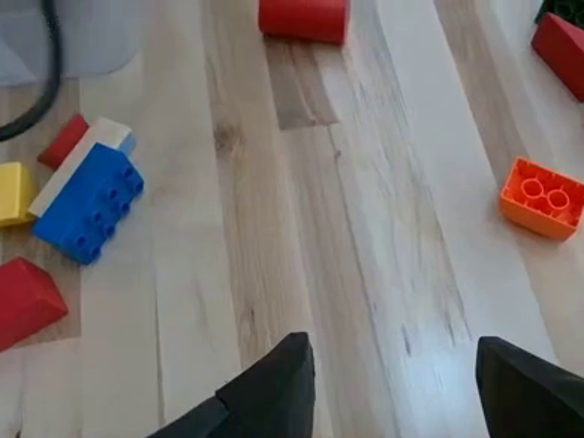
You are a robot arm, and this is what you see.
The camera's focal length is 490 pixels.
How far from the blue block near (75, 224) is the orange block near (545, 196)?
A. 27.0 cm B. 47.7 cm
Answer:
A
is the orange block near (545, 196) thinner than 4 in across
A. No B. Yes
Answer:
B
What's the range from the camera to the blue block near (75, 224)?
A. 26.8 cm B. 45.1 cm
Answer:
A
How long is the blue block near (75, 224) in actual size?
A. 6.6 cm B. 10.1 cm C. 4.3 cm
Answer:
A
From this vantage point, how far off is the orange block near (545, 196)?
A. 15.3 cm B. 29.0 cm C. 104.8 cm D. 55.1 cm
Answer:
B
